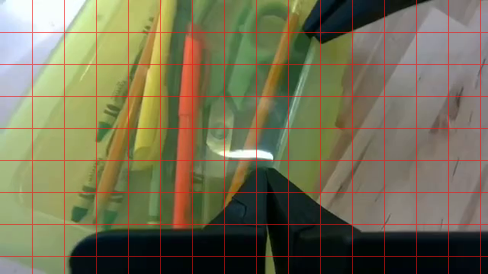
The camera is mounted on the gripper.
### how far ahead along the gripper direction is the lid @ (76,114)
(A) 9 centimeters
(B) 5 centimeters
(B)

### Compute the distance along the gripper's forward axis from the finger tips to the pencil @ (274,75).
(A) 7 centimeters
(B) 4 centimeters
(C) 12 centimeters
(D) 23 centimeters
(A)

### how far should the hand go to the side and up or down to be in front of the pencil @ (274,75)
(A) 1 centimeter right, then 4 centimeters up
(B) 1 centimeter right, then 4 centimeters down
(A)

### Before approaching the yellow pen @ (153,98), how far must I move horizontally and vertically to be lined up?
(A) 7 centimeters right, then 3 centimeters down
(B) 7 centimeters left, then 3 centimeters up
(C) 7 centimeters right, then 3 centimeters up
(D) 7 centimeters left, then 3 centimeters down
(B)

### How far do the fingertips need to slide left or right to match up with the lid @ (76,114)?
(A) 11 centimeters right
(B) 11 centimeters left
(B)

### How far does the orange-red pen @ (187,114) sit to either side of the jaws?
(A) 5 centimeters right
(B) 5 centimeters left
(B)

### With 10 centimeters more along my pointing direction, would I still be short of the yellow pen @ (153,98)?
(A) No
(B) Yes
(A)

